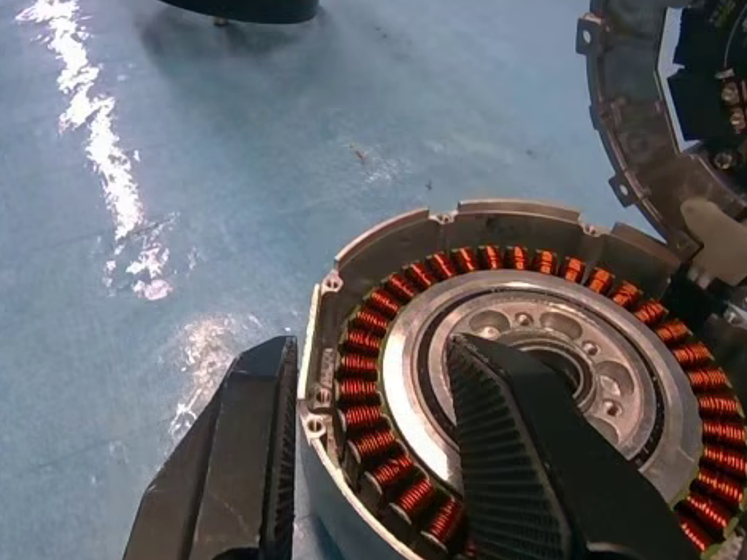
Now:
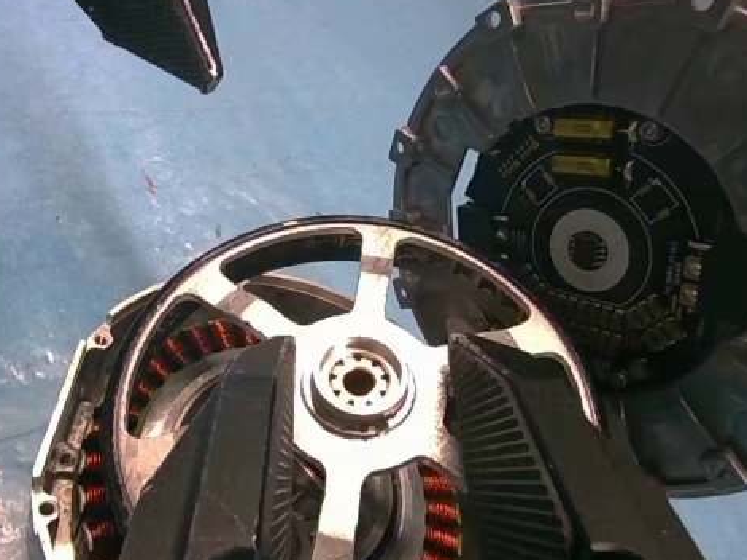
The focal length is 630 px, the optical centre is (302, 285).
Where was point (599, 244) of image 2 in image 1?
out of view
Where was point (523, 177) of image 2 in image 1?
[743, 17]
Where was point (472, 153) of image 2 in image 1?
[673, 12]
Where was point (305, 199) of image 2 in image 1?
[513, 141]
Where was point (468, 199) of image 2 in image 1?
[678, 67]
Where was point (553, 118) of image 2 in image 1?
out of view
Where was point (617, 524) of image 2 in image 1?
on the gripper
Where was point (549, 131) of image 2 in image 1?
out of view
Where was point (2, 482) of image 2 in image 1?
hidden
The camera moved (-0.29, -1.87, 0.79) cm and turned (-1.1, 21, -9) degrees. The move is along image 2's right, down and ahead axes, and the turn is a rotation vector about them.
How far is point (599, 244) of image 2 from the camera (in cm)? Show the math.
Same point in image 1: out of view, so can't triangulate
Estimated depth ≈ 11.4 cm
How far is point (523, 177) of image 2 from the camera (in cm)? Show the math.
Same point in image 1: (743, 17)
Lens distortion: too large to triangulate
Estimated depth ≈ 12.0 cm
